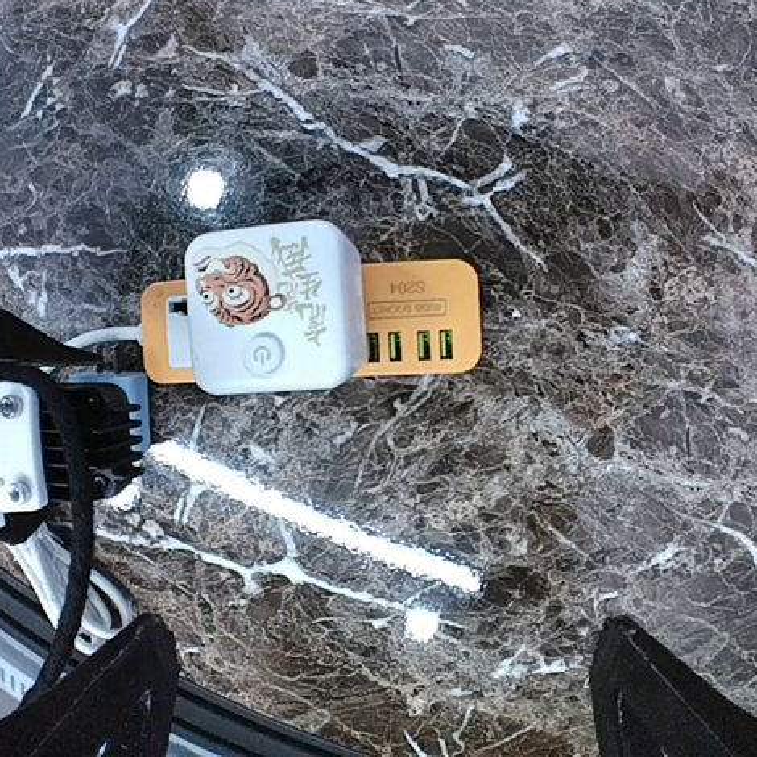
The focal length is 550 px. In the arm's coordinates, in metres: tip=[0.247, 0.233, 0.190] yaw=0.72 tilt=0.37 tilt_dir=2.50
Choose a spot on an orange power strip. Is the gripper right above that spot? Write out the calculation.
Orange power strip: at (422, 306)
Spot straight below the gripper: (417, 444)
Gap right in the image ≈ 0.004 m
Gap up in the image ≈ 0.067 m
Image right, in the arm's axes = (cos(yaw), sin(yaw)) = (cos(0.72), sin(0.72)) = (0.752, 0.659)
Image up, in the arm's axes = (-sin(yaw), cos(yaw)) = (-0.659, 0.752)
Move = gap right * image right + gap up * image up = 0.004 * (0.752, 0.659) + 0.067 * (-0.659, 0.752) = (-0.041, 0.053) m
New position = tip + move = (0.247, 0.233) + (-0.041, 0.053) = (0.206, 0.286) m
Length of the move = sqrt((-0.041)^2 + 0.053^2) = 0.067 m
Lined up (within 0.02 m)? 0.067 >= 0.02, so no
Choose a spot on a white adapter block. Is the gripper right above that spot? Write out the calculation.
White adapter block: at (276, 290)
Spot straight below the gripper: (417, 444)
Gap right in the image ≈ -0.043 m
Gap up in the image ≈ 0.071 m
Image right, in the arm's axes = (cos(yaw), sin(yaw)) = (cos(0.72), sin(0.72)) = (0.752, 0.659)
Image up, in the arm's axes = (-sin(yaw), cos(yaw)) = (-0.659, 0.752)
Move = gap right * image right + gap up * image up = -0.043 * (0.752, 0.659) + 0.071 * (-0.659, 0.752) = (-0.079, 0.025) m
New position = tip + move = (0.247, 0.233) + (-0.079, 0.025) = (0.168, 0.258) m
Length of the move = sqrt((-0.079)^2 + 0.025^2) = 0.083 m
Lined up (within 0.02 m)? 0.083 >= 0.02, so no
